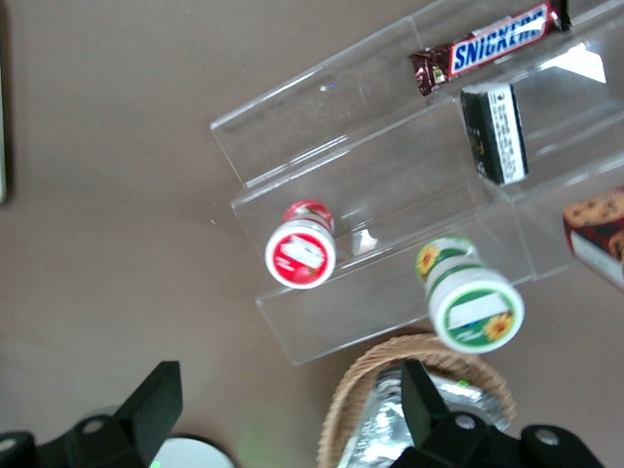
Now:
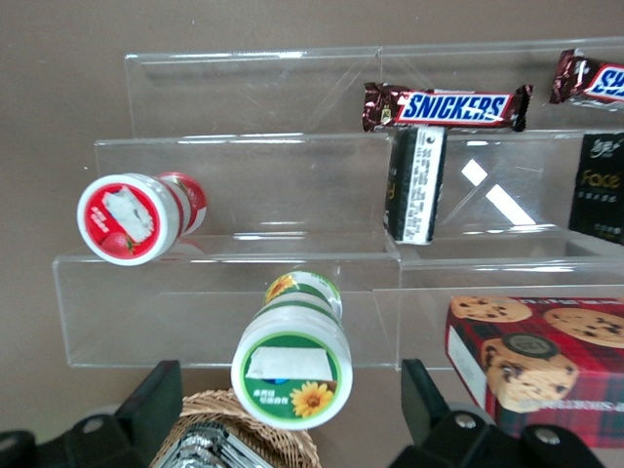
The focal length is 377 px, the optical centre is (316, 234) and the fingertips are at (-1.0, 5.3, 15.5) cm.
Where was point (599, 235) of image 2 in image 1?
out of view
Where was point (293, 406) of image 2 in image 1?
[487, 335]
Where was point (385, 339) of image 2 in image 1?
[518, 261]
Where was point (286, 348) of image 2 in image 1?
[469, 302]
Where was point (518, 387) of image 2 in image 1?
out of view
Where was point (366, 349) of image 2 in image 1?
[506, 274]
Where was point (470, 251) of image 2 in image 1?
[561, 164]
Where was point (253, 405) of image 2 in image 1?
[459, 344]
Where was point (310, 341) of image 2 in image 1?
[484, 292]
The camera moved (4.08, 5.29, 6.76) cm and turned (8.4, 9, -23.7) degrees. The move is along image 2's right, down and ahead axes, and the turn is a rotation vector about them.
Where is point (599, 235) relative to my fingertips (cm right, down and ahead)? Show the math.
Same point in image 1: out of view, so can't triangulate
Depth by eye: about 26.0 cm
Right of the camera: about 19.8 cm
Down from the camera: about 0.1 cm
From the fingertips = (right, down, depth) - fingertips = (19.8, 0.1, 26.0) - (-1.0, 5.3, 15.5) = (20.8, -5.2, 10.5) cm
Between the fingers? no
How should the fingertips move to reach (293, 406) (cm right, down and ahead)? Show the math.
Same point in image 1: (487, 335)
Lens distortion: small
Without the rotation = (487, 335) rotated by (-8.4, -9, 23.7) degrees = (364, 440)
Shift in x = 364 - 293 = 71 px
Pixels from centre = 364 - 316 = 48 px
Depth = (focal length * move right - pixels from centre * move ahead) / shift = (377 * 4.08 - 48 * 6.76) / 71 = (1538.16 - 324.48) / 71 = 1213.68 / 71 = 17.1 cm
Right of the camera = (x - centre x) * depth / focal length = (293 - 316) * 17.1 / 377 = -1.0 cm
Down from the camera = (y - centre y) * depth / focal length = (406 - 234) * 17.1 / 377 = 7.8 cm
From the fingertips = (right, down, depth) - fingertips = (-1.0, 7.8, 17.1) - (-1.0, 5.3, 15.5) = (0.0, 2.5, 1.6) cm
Between the fingers? no
